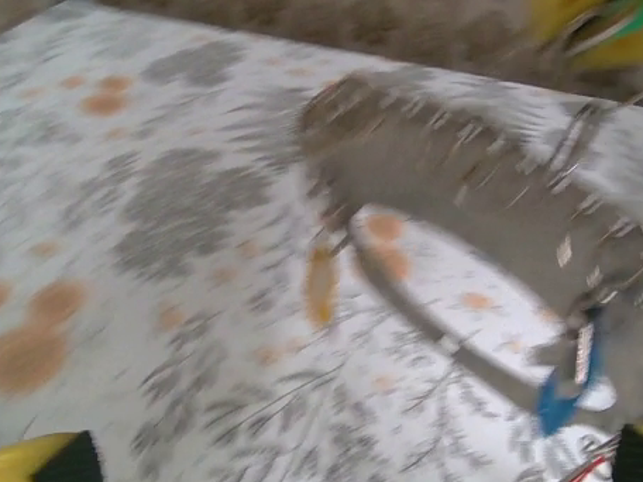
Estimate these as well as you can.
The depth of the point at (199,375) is 29.8 centimetres.
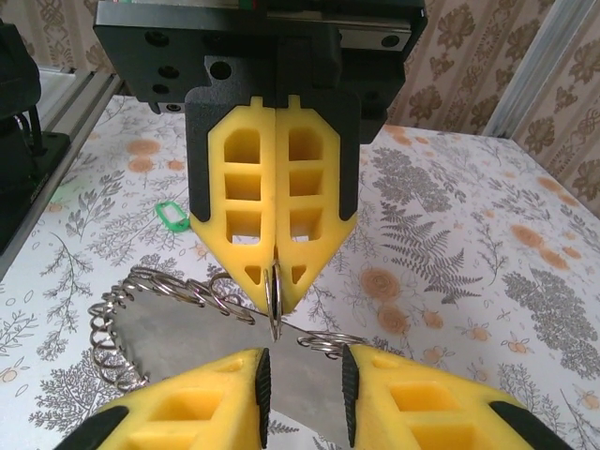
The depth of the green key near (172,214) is 37.5 centimetres.
